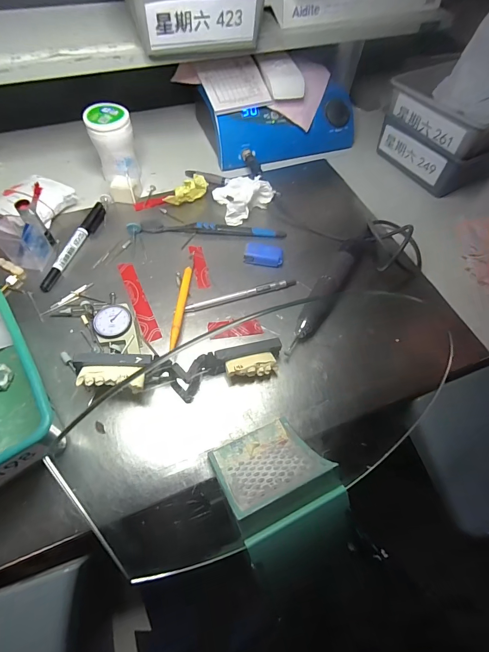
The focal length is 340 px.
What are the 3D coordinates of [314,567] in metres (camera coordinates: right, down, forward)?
(0.077, 0.265, 0.369)

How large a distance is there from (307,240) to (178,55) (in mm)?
264

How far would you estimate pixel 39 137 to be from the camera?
0.529 meters

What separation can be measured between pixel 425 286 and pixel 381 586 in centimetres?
33.3

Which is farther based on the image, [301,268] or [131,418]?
[301,268]

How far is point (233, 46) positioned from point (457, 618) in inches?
25.51

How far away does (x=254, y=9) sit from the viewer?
0.369m

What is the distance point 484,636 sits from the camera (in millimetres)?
299

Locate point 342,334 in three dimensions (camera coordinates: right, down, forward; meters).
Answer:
(0.105, 0.009, 0.359)

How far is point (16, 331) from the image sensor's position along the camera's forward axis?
0.887ft

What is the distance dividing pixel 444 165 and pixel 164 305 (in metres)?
0.421

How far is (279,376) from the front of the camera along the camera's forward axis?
1.075ft

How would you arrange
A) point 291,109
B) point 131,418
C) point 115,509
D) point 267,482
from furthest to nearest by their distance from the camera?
point 291,109 > point 131,418 > point 115,509 > point 267,482

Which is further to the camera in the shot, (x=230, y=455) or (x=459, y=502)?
(x=459, y=502)

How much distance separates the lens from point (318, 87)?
49.4cm

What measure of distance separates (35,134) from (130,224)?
0.944 ft

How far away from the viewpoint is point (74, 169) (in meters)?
0.493

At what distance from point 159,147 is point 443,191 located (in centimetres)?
42.7

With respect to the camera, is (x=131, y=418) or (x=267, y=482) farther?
(x=131, y=418)

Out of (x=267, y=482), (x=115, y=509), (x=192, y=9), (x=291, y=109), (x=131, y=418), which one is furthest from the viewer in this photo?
(x=291, y=109)

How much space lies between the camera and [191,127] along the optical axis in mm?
551

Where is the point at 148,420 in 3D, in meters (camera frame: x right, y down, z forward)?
(-0.086, 0.085, 0.301)

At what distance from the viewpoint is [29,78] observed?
0.360 m
